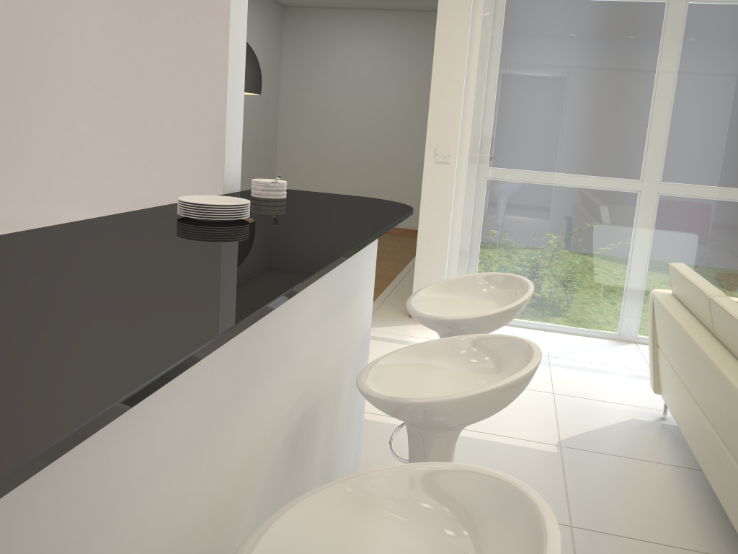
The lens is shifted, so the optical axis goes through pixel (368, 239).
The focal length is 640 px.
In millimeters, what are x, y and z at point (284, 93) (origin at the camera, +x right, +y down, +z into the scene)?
(-1273, -2191, 9593)

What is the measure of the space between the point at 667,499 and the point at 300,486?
1.91 metres

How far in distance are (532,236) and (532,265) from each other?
23 centimetres

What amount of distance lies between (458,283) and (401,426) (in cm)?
59

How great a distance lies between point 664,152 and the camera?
4.80m

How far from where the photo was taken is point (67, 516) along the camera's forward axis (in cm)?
76

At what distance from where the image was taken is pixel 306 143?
9.63 metres

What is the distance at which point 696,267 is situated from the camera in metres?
4.87

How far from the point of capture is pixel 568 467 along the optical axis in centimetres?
303

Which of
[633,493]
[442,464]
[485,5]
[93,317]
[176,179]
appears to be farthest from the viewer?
[485,5]

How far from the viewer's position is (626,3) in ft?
15.5

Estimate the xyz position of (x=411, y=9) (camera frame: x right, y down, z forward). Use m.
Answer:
(0.59, -3.22, 8.94)

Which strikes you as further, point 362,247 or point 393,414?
point 362,247

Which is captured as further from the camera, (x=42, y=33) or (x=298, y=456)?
(x=42, y=33)

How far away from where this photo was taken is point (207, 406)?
1112mm

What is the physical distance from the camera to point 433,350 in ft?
5.79

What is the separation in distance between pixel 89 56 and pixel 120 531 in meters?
2.15

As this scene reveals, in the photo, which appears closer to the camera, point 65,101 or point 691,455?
point 65,101

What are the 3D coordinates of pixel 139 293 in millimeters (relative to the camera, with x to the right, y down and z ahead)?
(-376, 89, 1045)

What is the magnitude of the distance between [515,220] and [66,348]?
462 centimetres

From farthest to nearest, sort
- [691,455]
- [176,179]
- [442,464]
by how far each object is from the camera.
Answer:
[691,455] → [176,179] → [442,464]

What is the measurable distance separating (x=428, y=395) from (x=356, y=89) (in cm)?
823

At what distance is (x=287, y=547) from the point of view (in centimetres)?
93
